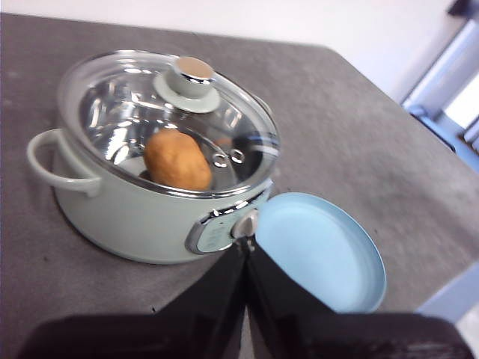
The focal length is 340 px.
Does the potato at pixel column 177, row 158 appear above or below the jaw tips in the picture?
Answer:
Above.
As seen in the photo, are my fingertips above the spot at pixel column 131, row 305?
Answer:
Yes.
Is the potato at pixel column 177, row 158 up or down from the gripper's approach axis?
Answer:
Down.
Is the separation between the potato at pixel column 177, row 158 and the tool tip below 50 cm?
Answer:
yes
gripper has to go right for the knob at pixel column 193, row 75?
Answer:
no
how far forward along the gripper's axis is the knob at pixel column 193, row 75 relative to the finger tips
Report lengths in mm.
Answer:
Approx. 232 mm.
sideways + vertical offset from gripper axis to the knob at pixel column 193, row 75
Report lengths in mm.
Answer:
Left: 50 mm / up: 52 mm.
